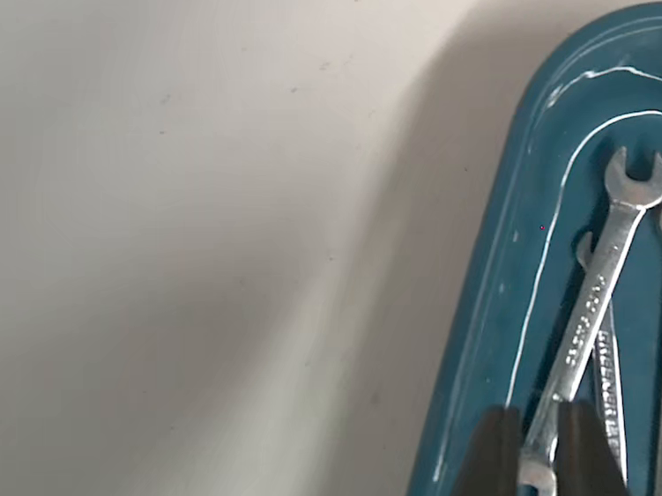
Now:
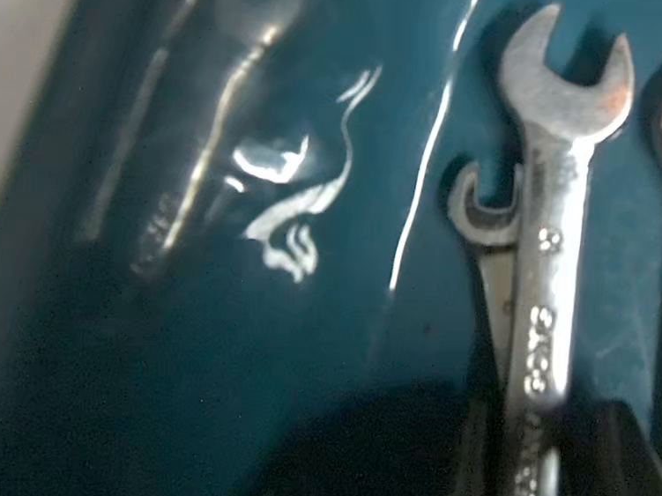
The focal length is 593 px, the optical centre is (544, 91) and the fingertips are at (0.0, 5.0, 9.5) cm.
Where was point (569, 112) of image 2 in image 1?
[634, 195]
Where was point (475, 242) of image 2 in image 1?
[583, 265]
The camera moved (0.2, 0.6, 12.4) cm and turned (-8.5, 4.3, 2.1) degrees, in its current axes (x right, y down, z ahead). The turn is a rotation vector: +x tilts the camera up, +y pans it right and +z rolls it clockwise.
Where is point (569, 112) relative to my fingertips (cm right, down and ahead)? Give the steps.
Match in image 1: (634, 195)
Lens distortion: small, but non-square pixels can throw off triangulation
Depth by eye ≈ 9.7 cm
Right of the camera = (x - centre x) × depth / focal length = (569 - 544) × 9.7 / 593 = 0.4 cm
Down from the camera = (y - centre y) × depth / focal length = (112 - 91) × 9.7 / 593 = 0.3 cm
Offset = (right, down, depth) - fingertips = (0.4, 0.3, 9.7) - (0.0, 5.0, 9.5) = (0.4, -4.7, 0.2) cm
Would closing now pinch that exact spot? no
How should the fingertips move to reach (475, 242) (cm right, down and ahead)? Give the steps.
Match in image 1: (583, 265)
Lens distortion: small, but non-square pixels can throw off triangulation
Depth by eye ≈ 9.8 cm
Right of the camera ≈ -1.1 cm
Down from the camera ≈ 2.3 cm
Offset = (right, down, depth) - fingertips = (-1.1, 2.3, 9.8) - (0.0, 5.0, 9.5) = (-1.1, -2.7, 0.3) cm
Would closing now pinch that exact spot? no
